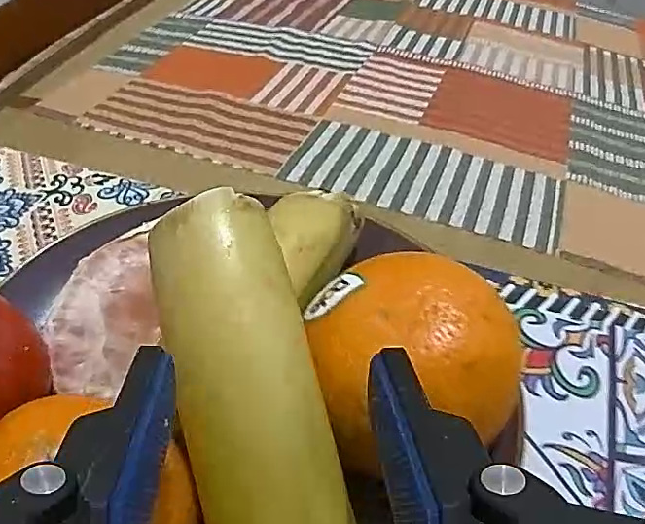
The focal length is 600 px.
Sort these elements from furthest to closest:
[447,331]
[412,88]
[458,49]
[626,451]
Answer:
[458,49] → [412,88] → [626,451] → [447,331]

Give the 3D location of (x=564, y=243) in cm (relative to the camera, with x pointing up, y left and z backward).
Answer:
(1.6, -23.5, -55.0)

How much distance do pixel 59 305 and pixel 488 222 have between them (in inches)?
17.92

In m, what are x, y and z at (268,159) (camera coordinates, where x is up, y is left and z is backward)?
(0.110, 0.057, -0.638)

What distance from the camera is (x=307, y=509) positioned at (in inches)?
4.87

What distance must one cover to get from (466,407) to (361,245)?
0.10 meters

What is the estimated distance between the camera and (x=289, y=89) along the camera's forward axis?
74.9 centimetres

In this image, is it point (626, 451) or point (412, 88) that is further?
point (412, 88)

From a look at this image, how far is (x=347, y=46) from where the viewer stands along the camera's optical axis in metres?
0.84

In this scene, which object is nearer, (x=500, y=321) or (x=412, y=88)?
(x=500, y=321)

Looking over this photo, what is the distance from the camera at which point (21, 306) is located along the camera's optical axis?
21.0 centimetres

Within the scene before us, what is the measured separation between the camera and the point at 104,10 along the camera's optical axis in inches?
36.90

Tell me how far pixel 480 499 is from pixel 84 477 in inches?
2.23

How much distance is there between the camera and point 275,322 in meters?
0.14

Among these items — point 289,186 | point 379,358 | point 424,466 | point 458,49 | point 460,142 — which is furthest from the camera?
point 458,49

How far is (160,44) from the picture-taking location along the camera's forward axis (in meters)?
0.85

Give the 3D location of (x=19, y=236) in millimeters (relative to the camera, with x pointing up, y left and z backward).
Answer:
(11, 150, -273)

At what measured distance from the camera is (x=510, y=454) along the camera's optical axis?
16.6cm

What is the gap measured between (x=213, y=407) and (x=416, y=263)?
70 millimetres

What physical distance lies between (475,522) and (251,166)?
576 millimetres

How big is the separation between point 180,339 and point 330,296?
0.04 m

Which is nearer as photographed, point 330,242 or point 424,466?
point 424,466

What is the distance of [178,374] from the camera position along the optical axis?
0.14 meters
